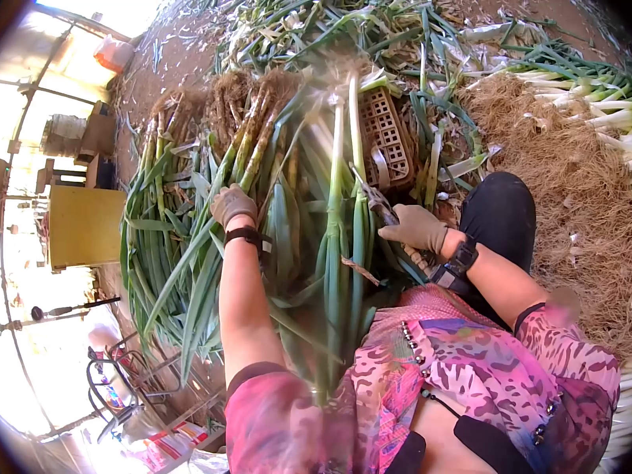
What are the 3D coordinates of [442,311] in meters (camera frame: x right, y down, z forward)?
(0.245, 0.144, 0.411)

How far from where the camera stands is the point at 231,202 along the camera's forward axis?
0.46 meters

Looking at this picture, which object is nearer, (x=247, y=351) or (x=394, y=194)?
(x=247, y=351)

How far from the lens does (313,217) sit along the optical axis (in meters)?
0.61

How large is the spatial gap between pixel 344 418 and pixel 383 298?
43.4 cm

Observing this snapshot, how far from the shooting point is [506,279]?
28.1 cm

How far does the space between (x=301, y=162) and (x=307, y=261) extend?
266mm

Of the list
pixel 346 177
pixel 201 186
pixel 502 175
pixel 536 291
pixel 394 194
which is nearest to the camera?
pixel 536 291

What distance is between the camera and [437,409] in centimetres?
17.6

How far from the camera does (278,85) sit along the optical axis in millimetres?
651

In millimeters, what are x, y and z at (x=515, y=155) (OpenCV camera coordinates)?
(666, -277, 576)

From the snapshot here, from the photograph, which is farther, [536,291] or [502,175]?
[502,175]

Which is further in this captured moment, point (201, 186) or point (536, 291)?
point (201, 186)

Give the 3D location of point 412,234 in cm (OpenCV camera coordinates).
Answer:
(16.1, -0.5, 38.5)

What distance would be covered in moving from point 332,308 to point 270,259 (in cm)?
15.4

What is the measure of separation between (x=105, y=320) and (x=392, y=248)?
3086 millimetres

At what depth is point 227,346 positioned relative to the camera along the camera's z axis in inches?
11.32

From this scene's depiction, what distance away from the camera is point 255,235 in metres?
0.43

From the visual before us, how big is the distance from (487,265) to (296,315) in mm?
373

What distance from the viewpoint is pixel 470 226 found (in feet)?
1.33

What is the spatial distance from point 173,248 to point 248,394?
0.63 m

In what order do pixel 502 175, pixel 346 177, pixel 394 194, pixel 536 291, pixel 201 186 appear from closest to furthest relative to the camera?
pixel 536 291 → pixel 502 175 → pixel 346 177 → pixel 201 186 → pixel 394 194

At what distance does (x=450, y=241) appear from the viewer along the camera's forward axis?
344 millimetres
